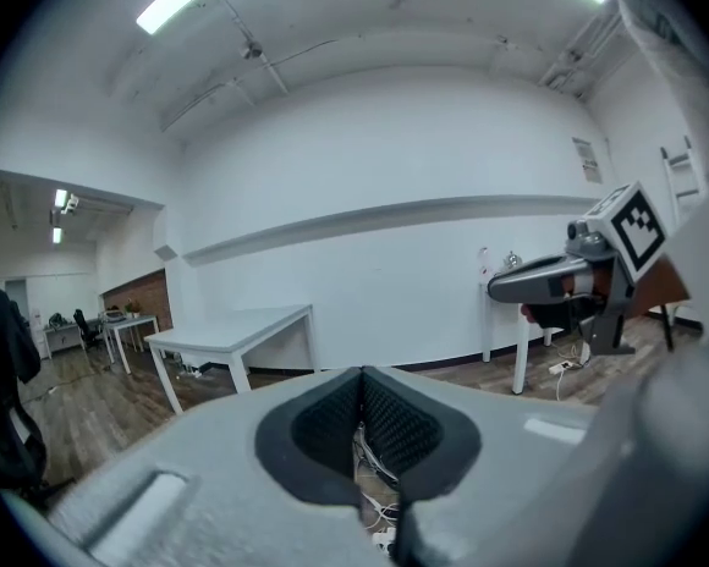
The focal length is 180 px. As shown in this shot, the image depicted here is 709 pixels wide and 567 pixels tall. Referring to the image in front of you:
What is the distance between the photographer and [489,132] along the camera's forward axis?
45.39 inches

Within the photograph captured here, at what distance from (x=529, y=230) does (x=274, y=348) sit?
9.315 ft

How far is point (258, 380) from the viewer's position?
1.742 metres

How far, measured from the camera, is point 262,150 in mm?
1512

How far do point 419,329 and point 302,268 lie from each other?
1212mm

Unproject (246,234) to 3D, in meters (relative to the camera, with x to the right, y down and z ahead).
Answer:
(-1.045, -0.474, 1.611)

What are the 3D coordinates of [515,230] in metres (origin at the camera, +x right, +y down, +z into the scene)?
(1.488, -0.492, 1.338)

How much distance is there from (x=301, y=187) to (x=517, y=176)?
6.401 feet

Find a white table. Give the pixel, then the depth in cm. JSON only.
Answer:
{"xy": [232, 332], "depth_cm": 94.8}

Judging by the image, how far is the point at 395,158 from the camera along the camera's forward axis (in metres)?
1.329

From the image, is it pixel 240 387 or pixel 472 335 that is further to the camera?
pixel 472 335

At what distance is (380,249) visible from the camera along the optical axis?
156.3 cm

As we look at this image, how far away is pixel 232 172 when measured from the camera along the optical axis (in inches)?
62.50

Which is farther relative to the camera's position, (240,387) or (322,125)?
(322,125)

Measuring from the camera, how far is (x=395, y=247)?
154.1 cm

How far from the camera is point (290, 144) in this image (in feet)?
4.785

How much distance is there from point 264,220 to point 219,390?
1798mm

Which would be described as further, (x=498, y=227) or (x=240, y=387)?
(x=498, y=227)
